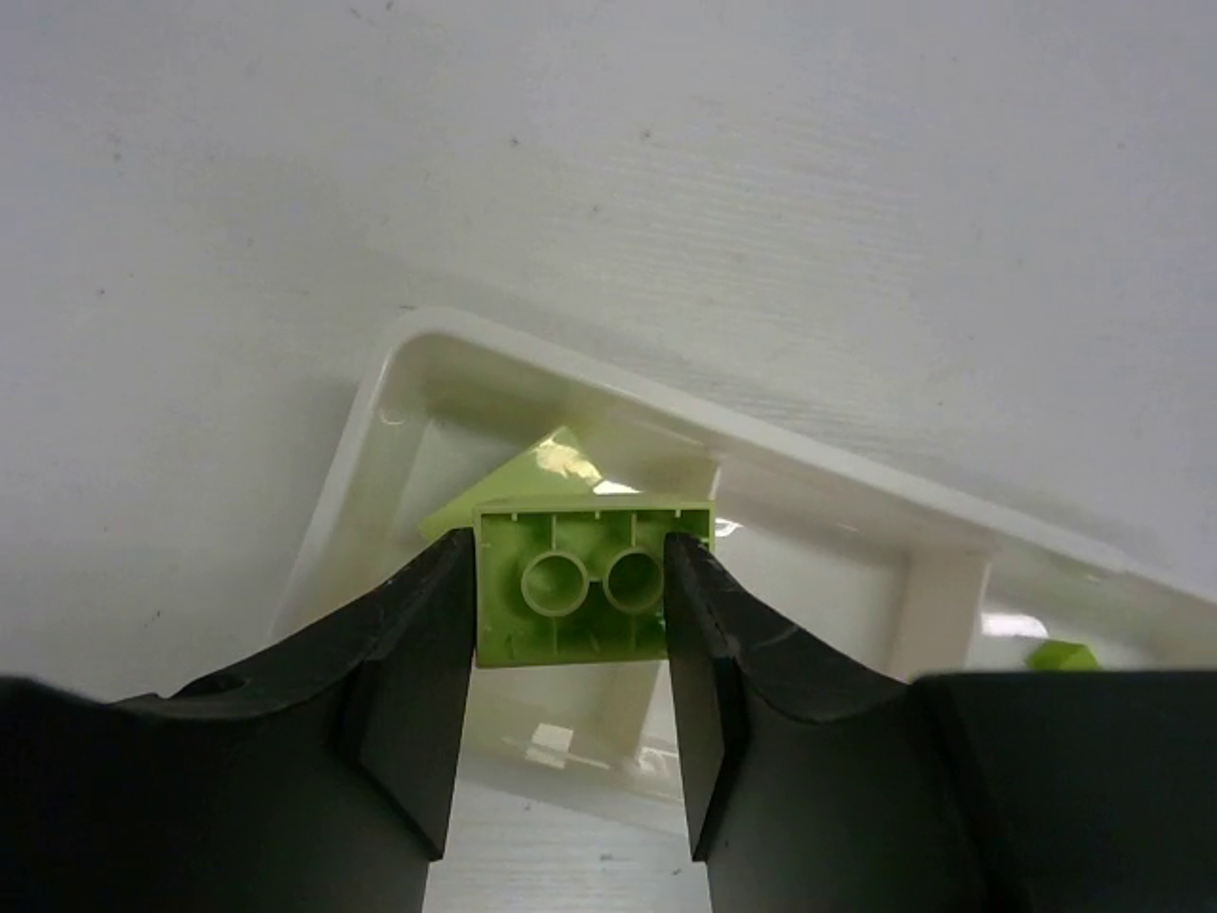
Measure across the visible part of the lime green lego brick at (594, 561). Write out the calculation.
True size ≈ 3.3 cm
Edge pixels: (592, 497), (598, 661)
Apparent size = √((598 - 592)² + (661 - 497)²) = 164 px
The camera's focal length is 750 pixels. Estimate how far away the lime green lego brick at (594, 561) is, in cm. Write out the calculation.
Depth = focal length × true size / apparent size = 750 × 3.3 / 164 = 15.1 cm
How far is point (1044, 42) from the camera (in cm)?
28.8
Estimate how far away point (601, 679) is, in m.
0.226
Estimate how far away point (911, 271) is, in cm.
26.5
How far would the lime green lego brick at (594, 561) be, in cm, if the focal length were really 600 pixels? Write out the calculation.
Depth = focal length × true size / apparent size = 600 × 3.3 / 164 = 12.1 cm
